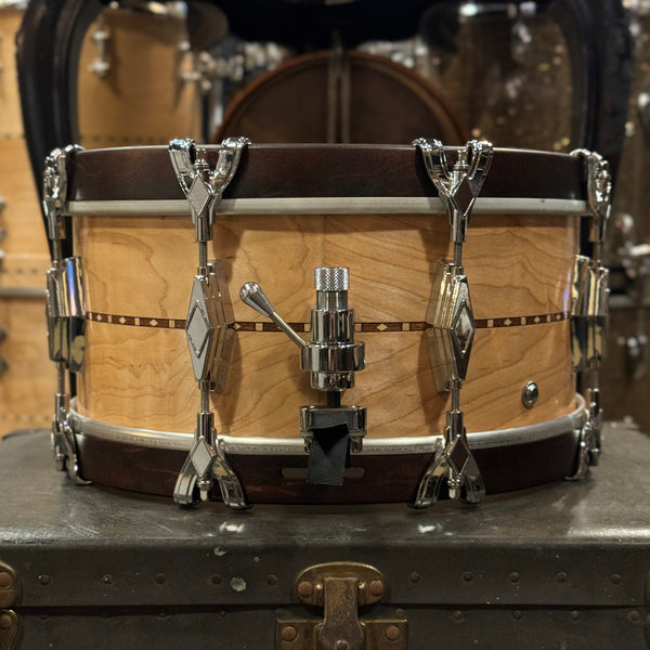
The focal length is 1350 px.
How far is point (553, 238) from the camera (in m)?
0.922
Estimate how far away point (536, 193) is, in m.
0.894
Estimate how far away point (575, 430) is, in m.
0.954
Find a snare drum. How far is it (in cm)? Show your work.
Position in the image: (385, 301)
Opposite edges: (90, 314), (567, 314)
Span in pixels = 567 - 90 = 477 px
Actual span ≈ 31.1 cm
Distance = focal length * actual span / span in pixels = 1350 * 31.1 / 477 = 88.0 cm
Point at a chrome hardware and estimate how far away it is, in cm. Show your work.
Position in the image: (208, 320)
Opposite edges: (205, 151), (208, 495)
Span in pixels = sqrt((208 - 205)^2 + (495 - 151)^2) = 344 px
Actual span ≈ 21.7 cm
Distance = focal length * actual span / span in pixels = 1350 * 21.7 / 344 = 85.2 cm
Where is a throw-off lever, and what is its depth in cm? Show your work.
Position in the image: (326, 373)
Opposite edges: (315, 269), (339, 483)
Span in pixels = sqrt((339 - 315)^2 + (483 - 269)^2) = 215 px
Actual span ≈ 13.4 cm
Distance = focal length * actual span / span in pixels = 1350 * 13.4 / 215 = 84.1 cm
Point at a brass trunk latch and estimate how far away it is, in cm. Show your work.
Position in the image: (341, 611)
Opposite edges: (278, 620), (406, 622)
Span in pixels = sqrt((406 - 278)^2 + (622 - 620)^2) = 128 px
Actual span ≈ 7.8 cm
Distance = focal length * actual span / span in pixels = 1350 * 7.8 / 128 = 82.3 cm
